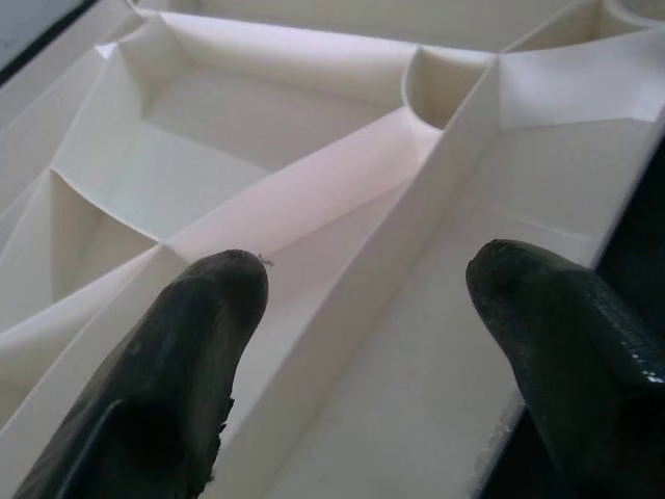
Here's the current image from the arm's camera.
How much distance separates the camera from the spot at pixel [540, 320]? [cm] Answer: 7.5 centimetres.
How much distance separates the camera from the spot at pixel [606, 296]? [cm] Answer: 6.6 centimetres.
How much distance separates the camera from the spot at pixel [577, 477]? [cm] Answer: 6.4 centimetres.
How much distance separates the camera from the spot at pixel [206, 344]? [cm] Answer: 6.5 centimetres.
